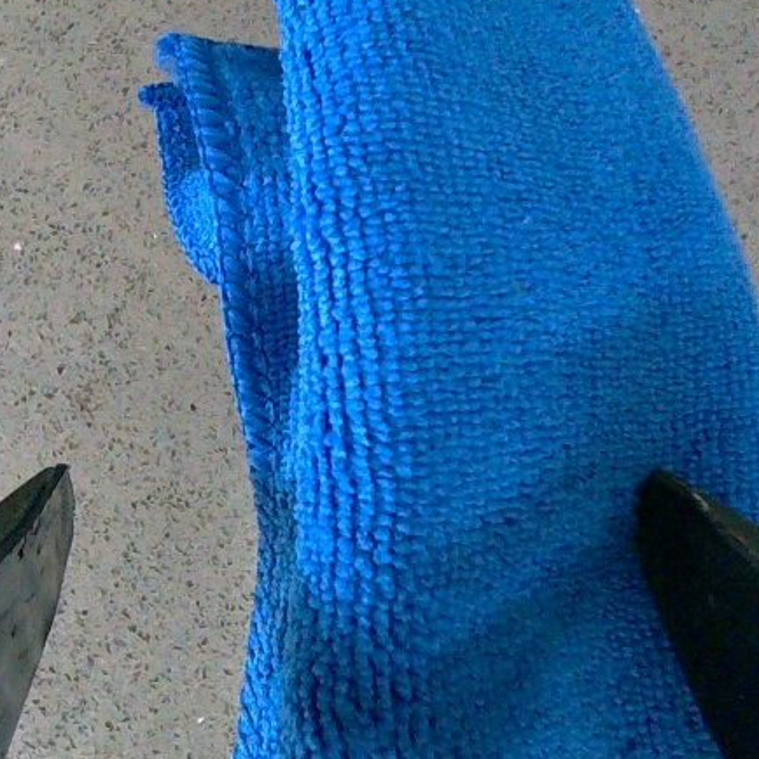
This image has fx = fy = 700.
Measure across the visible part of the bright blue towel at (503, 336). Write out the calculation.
Real size ≈ 8.3 cm
Edges: (234, 374), (753, 301)
Size in the image = √((753 - 234)² + (374 - 301)²) = 524 px
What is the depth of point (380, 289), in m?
0.082
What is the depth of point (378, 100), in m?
0.090
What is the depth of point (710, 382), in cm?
10.4
